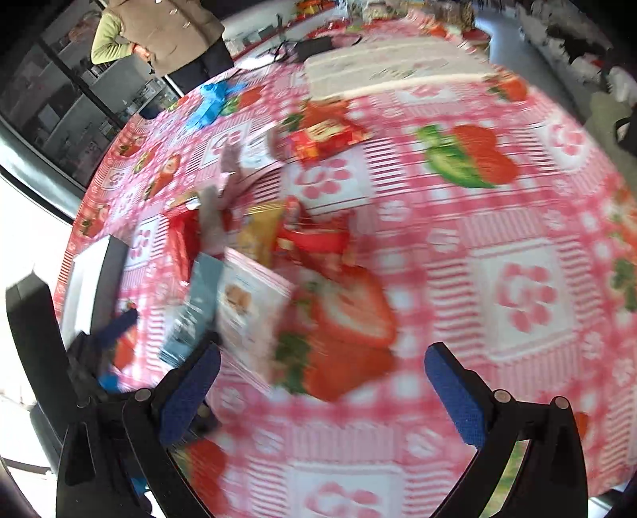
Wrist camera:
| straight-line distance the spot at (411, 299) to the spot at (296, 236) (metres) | 0.077 |
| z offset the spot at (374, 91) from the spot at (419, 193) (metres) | 0.057 |
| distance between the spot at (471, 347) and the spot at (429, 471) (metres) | 0.078 |
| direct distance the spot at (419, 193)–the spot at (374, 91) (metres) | 0.156 |
